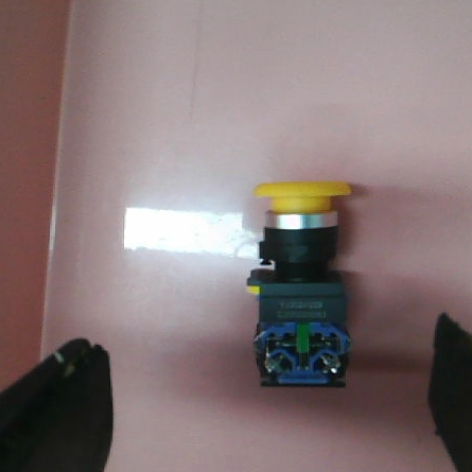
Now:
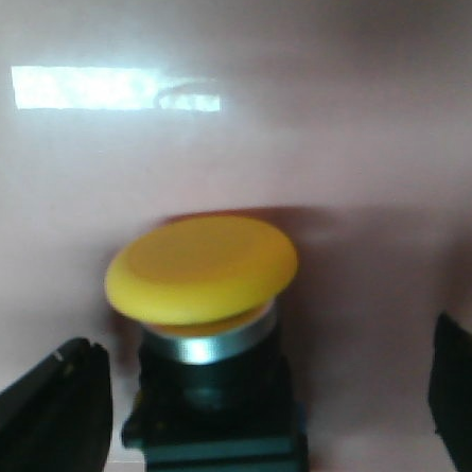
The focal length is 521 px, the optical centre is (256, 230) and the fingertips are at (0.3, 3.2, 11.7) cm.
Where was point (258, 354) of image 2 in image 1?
[323, 233]
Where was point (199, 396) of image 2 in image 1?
[291, 251]
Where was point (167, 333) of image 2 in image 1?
[277, 214]
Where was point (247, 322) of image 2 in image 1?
[320, 214]
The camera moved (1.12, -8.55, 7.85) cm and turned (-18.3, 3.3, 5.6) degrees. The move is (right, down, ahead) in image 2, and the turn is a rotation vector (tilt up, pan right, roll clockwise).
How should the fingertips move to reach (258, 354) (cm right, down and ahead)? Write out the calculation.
In image 1: (323, 233)
Lens distortion: small
With the camera's turn undone = (323, 233) rotated by (18.3, -3.3, -5.6) degrees = (287, 56)
Disparity in y = 56 - 354 = -298 px
Pixels from centre = 56 - 230 = -174 px
Depth = (focal length × move down - pixels from centre × move ahead) / disparity = (521 × (-8.55) - (-174) × 7.85) / (-298) = (-4454.55 - (-1365.9)) / (-298) = -3088.65 / (-298) = 10.4 cm
Right of the camera = (x - centre x) × depth / focal length = (258 - 256) × 10.4 / 521 = 0.0 cm
Down from the camera = (y - centre y) × depth / focal length = (354 - 230) × 10.4 / 521 = 2.5 cm
Offset = (right, down, depth) - fingertips = (0.0, 2.5, 10.4) - (0.3, 3.2, 11.7) = (-0.3, -0.7, -1.3) cm
Is that point where the fingertips would close? maybe
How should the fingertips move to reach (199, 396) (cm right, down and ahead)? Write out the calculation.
In image 1: (291, 251)
Lens distortion: small
With the camera's turn undone = (291, 251) rotated by (18.3, -3.3, -5.6) degrees = (255, 79)
Disparity in y = 79 - 396 = -317 px
Pixels from centre = 79 - 230 = -151 px
Depth = (focal length × move down - pixels from centre × move ahead) / disparity = (521 × (-8.55) - (-151) × 7.85) / (-317) = (-4454.55 - (-1185.35)) / (-317) = -3269.2 / (-317) = 10.3 cm
Right of the camera = (x - centre x) × depth / focal length = (199 - 256) × 10.3 / 521 = -1.1 cm
Down from the camera = (y - centre y) × depth / focal length = (396 - 230) × 10.3 / 521 = 3.3 cm
Offset = (right, down, depth) - fingertips = (-1.1, 3.3, 10.3) - (0.3, 3.2, 11.7) = (-1.4, 0.1, -1.4) cm
Is that point where the fingertips would close? yes
